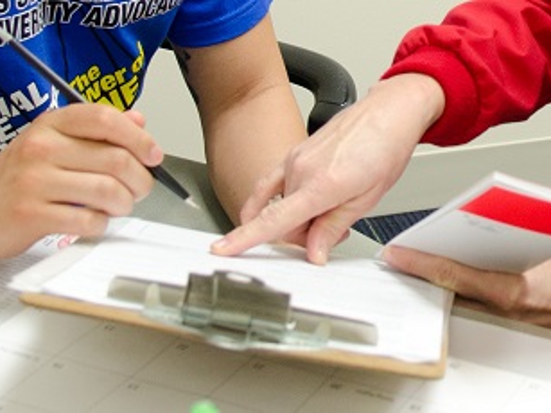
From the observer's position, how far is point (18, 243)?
782 millimetres

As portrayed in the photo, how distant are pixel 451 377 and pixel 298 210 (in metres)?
0.18

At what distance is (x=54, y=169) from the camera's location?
754mm

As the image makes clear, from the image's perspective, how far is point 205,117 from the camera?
1.18m

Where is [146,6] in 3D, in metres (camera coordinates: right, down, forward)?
(-0.12, -0.18, 1.05)

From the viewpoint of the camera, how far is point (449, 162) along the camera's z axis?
2460mm

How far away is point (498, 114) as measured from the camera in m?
1.02

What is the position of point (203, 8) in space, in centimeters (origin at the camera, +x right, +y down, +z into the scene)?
(-7, -19, 112)

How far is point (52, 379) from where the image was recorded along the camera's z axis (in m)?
0.69

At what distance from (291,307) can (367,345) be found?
0.15 feet

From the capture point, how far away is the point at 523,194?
64 centimetres

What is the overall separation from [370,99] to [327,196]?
0.48 ft

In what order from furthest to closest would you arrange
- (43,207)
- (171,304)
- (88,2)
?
1. (88,2)
2. (43,207)
3. (171,304)

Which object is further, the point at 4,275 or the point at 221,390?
the point at 4,275

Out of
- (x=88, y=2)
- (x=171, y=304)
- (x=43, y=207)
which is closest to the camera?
(x=171, y=304)

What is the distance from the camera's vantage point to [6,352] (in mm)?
725

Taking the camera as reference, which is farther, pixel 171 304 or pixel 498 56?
pixel 498 56

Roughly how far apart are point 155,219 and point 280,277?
0.27 m

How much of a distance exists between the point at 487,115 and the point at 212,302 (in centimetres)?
49

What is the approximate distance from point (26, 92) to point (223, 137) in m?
0.21

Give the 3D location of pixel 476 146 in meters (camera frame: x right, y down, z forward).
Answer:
(0.44, -0.13, 2.45)

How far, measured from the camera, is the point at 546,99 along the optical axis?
1103 millimetres
